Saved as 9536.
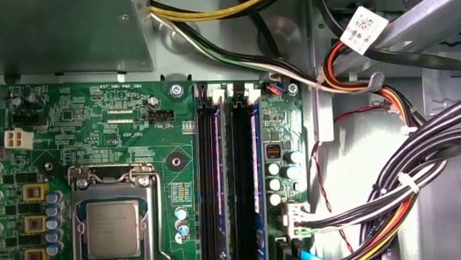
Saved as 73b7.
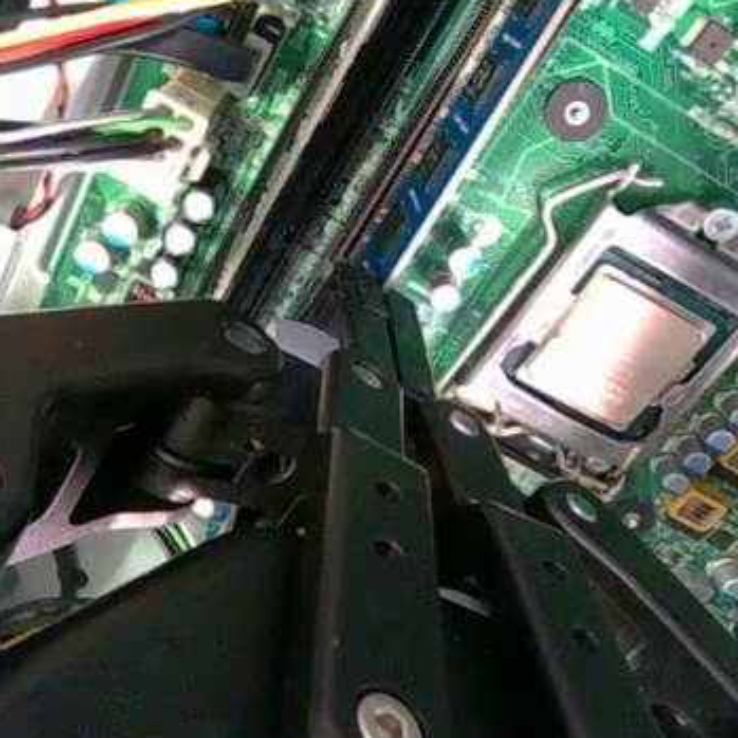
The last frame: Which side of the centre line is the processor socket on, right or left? right
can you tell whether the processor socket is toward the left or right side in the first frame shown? left
